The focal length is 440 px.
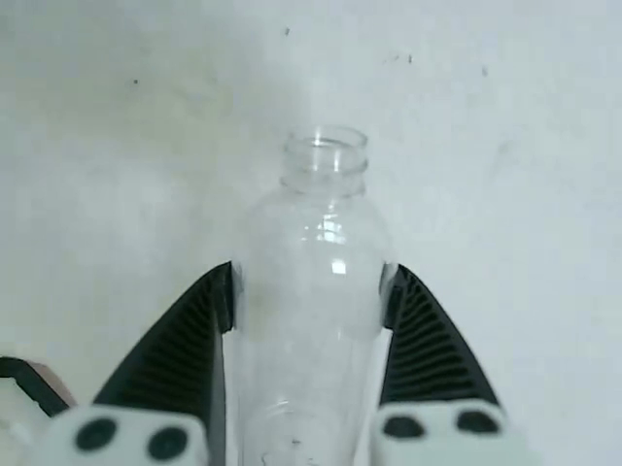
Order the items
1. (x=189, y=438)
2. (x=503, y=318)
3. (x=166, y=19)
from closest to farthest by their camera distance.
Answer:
(x=189, y=438) → (x=166, y=19) → (x=503, y=318)

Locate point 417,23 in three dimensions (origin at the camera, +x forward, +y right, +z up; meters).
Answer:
(0.155, 0.035, 0.074)

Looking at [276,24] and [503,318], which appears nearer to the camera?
[276,24]

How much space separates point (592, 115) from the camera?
0.553ft

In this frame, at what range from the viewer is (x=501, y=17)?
0.511ft

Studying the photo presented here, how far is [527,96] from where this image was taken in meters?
0.17

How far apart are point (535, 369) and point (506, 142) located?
11.3 cm

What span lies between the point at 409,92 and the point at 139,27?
9.8 centimetres

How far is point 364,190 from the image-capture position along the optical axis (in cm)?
16.9

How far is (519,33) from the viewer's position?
15.8 centimetres

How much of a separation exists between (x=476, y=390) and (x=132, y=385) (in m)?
0.07

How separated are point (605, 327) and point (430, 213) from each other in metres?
0.11

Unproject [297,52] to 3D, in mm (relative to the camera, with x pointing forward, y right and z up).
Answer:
(157, -8, 65)

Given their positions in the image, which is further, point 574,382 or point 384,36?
point 574,382

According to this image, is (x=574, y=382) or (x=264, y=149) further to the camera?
(x=574, y=382)

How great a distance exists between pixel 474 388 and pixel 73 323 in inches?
6.65

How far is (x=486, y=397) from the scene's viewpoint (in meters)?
0.09

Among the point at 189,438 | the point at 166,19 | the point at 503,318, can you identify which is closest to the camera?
the point at 189,438

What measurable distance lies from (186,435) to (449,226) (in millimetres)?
139

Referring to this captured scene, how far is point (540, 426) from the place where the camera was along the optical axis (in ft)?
0.73

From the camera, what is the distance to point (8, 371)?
189 millimetres

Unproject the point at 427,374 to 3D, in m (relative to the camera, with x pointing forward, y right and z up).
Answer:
(0.094, 0.023, -0.030)

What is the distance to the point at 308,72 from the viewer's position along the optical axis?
0.16 m
